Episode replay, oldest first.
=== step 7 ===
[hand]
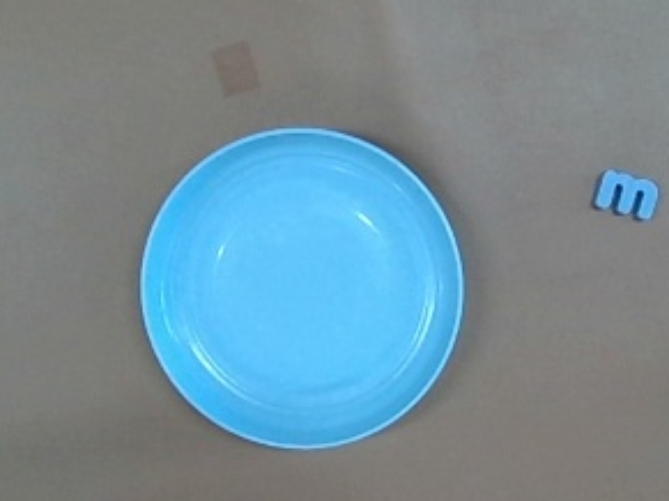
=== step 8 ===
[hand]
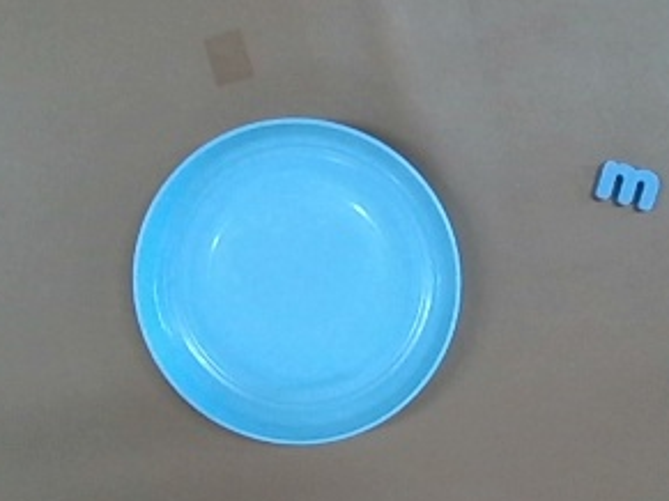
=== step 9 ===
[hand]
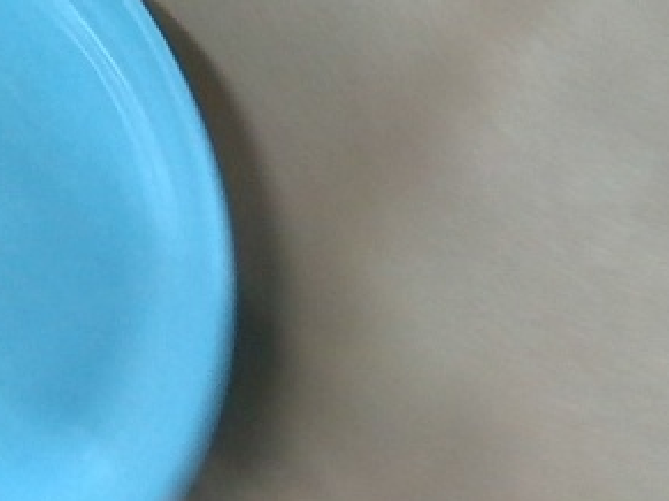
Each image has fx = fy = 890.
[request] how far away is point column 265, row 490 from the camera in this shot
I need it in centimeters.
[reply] 22 centimetres
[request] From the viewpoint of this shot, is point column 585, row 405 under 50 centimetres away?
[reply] yes
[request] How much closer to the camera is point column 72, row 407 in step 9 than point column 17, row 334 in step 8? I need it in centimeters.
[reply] 36 centimetres
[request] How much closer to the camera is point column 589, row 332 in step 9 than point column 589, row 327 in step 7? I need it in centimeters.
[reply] 35 centimetres
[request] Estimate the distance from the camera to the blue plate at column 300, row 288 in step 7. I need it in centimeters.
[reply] 57 centimetres
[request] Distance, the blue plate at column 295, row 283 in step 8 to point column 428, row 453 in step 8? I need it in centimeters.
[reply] 14 centimetres
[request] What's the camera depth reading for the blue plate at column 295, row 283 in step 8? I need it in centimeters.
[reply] 56 centimetres
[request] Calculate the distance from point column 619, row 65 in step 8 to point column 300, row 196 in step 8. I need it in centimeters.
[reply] 21 centimetres
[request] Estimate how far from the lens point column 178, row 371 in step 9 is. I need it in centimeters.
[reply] 20 centimetres
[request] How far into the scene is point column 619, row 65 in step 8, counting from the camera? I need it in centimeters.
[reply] 55 centimetres
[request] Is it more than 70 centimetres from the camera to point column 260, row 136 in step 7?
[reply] no
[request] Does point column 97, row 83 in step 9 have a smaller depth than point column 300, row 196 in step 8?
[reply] yes
